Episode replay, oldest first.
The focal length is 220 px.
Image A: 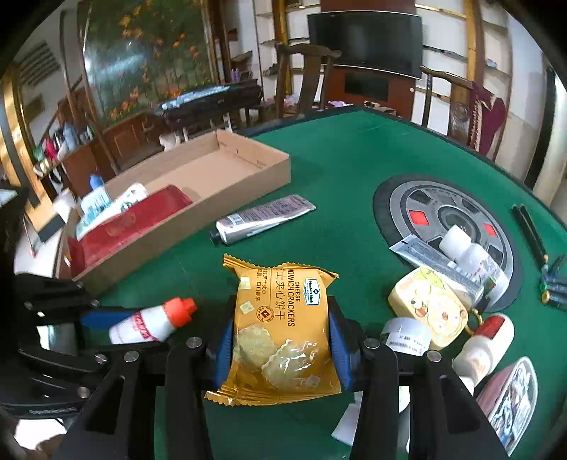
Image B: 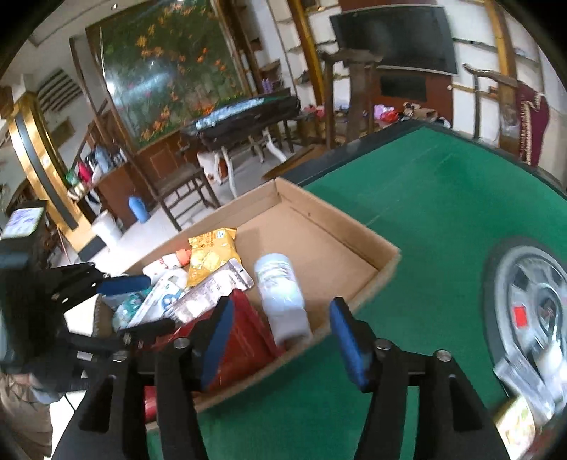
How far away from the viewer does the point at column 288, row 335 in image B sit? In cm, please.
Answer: 14.2 centimetres, roughly.
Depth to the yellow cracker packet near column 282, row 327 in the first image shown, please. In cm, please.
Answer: It's roughly 9.3 centimetres from the lens.
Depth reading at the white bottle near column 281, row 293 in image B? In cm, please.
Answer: 16.3 centimetres, roughly.
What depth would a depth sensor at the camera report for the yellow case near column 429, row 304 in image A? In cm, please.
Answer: 12.2 centimetres or so.
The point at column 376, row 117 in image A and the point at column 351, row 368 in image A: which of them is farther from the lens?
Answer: The point at column 376, row 117 in image A, by depth.
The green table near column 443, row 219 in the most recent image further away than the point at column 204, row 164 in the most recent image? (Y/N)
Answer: N
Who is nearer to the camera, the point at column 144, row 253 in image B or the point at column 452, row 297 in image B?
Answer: It's the point at column 452, row 297 in image B.
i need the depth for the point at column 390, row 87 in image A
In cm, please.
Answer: I'd say 152.4 centimetres.
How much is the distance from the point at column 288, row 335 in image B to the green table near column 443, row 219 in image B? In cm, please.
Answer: The distance is about 23.0 centimetres.
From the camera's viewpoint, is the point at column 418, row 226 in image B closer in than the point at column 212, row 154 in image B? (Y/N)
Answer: Y
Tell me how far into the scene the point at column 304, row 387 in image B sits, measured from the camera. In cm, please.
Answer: 13.8 centimetres from the camera.
